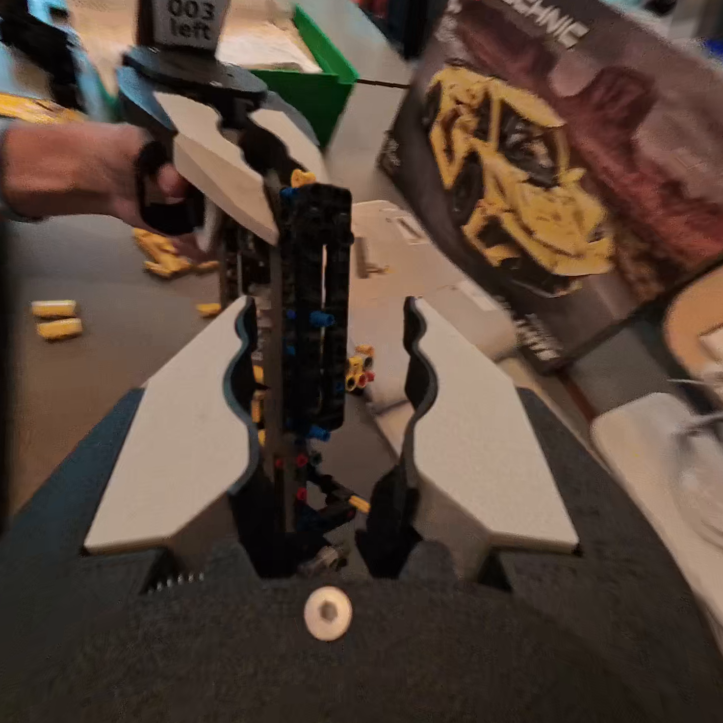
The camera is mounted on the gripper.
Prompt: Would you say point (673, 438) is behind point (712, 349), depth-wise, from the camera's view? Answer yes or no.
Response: yes

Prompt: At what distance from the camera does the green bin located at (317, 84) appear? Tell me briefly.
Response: From the lens, the green bin located at (317, 84) is about 0.463 metres away.

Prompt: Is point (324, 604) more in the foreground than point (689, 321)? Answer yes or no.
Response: yes

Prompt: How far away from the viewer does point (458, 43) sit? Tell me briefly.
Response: In this image, the depth of point (458, 43) is roughly 0.424 metres.

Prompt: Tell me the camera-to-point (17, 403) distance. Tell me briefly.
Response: Relative to the camera, point (17, 403) sits at a depth of 0.264 metres.

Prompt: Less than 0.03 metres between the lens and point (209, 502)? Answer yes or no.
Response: no

